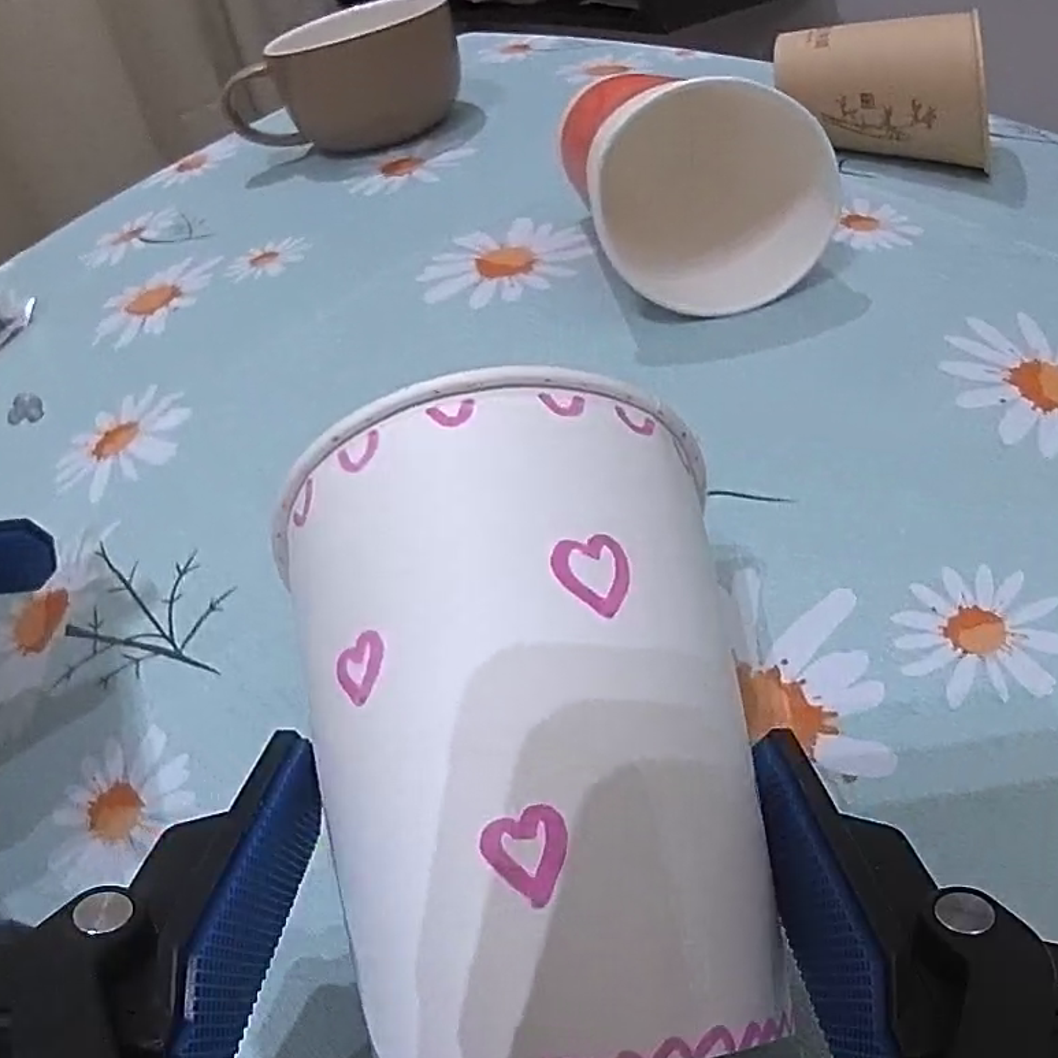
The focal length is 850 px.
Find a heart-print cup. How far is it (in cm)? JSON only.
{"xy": [527, 715], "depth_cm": 9.3}
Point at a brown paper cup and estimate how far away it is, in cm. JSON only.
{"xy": [884, 85], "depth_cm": 26.8}
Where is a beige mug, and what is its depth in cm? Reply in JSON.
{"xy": [375, 73], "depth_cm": 36.4}
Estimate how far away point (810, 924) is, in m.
0.084
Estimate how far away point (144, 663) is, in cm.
19.2
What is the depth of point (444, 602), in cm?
10.1
